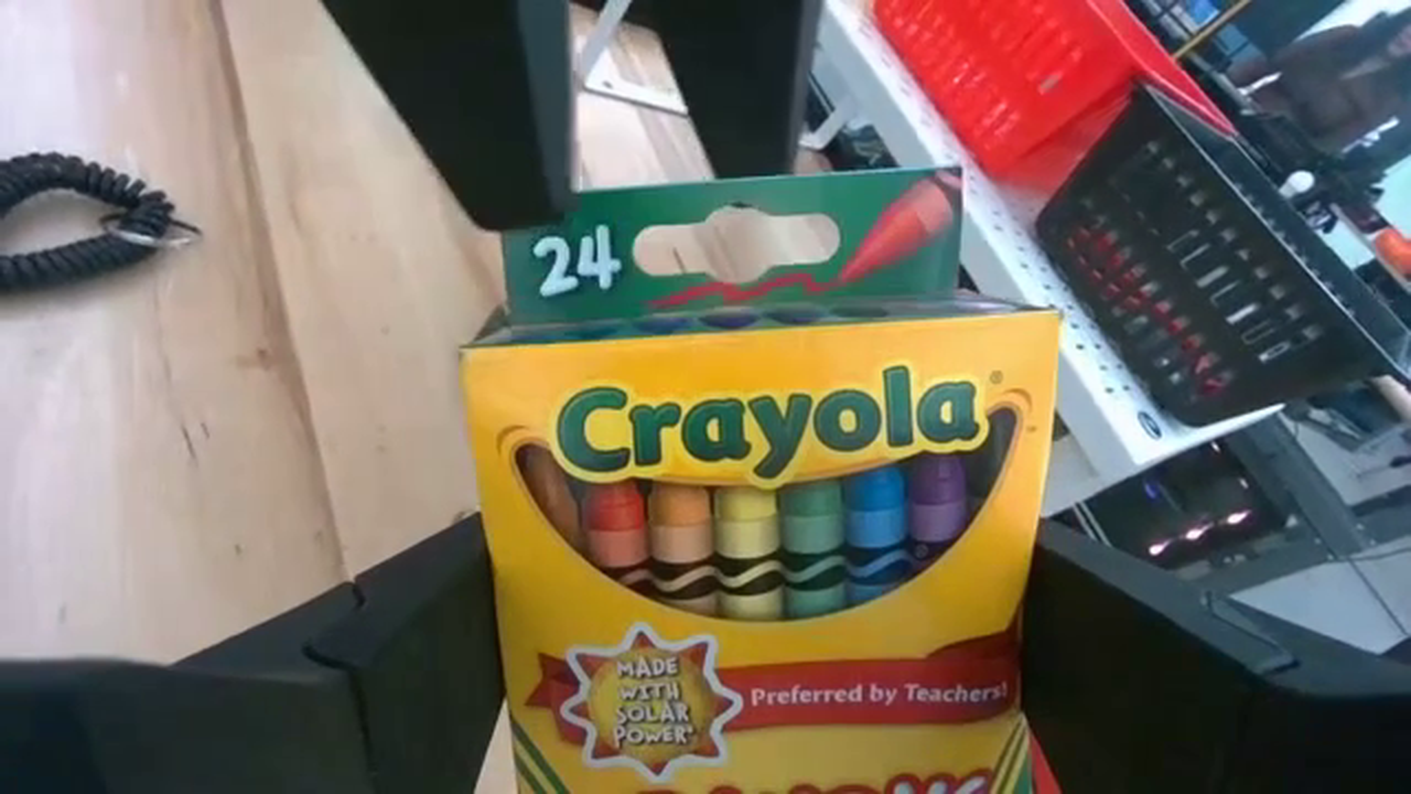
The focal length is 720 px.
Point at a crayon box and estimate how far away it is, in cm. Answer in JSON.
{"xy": [761, 442], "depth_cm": 8.3}
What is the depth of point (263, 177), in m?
0.250
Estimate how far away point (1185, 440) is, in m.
0.232
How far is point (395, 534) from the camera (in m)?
0.212
